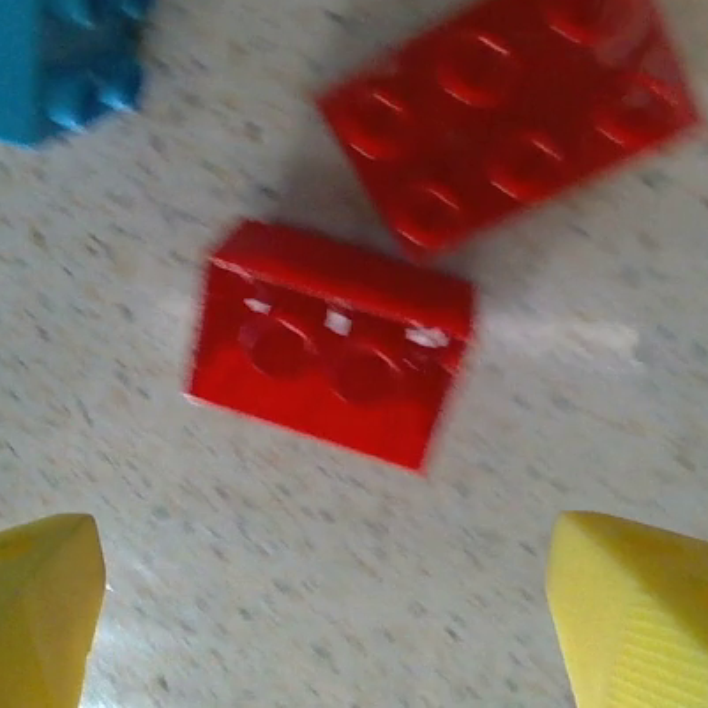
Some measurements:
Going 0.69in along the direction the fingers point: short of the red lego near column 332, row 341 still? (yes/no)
Yes
